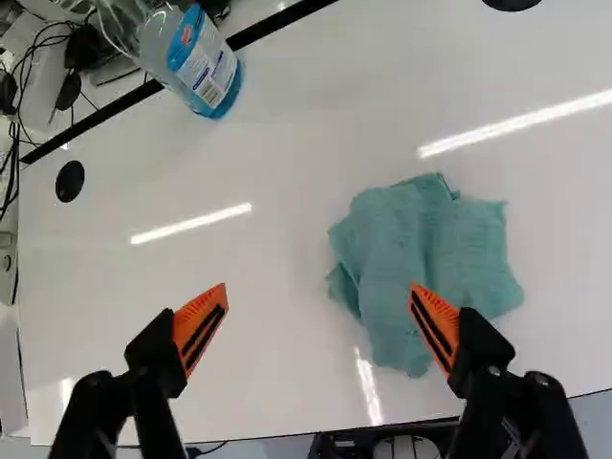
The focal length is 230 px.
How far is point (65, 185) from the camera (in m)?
0.436
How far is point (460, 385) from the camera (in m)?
0.114
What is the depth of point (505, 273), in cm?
24.1
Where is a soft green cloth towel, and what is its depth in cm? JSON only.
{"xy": [404, 233], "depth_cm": 23.8}
